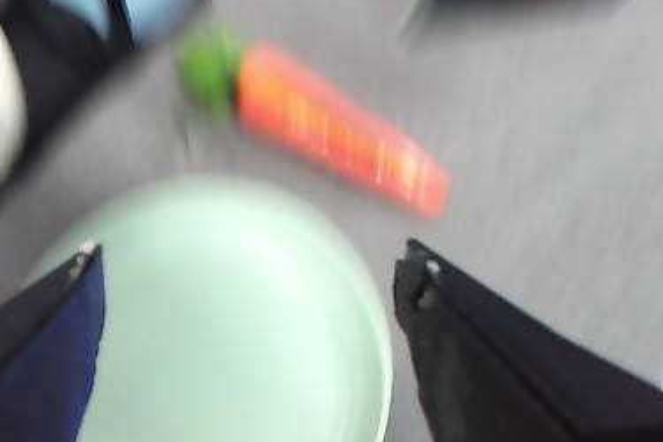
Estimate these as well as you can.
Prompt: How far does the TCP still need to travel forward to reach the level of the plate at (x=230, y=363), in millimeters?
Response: 242 millimeters more.

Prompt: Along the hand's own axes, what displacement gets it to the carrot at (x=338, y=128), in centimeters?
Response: Shift 5.2 centimeters right, 11.0 centimeters down and 33.6 centimeters forward.

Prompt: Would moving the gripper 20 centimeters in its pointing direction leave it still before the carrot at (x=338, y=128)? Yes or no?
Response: Yes.

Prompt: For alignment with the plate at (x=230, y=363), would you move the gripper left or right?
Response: The plate at (x=230, y=363)? left.

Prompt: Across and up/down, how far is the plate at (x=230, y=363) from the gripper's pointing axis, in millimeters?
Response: The alignment correction needed for the plate at (x=230, y=363) in the gripper's own frame is 12 millimeters left and 209 millimeters down.

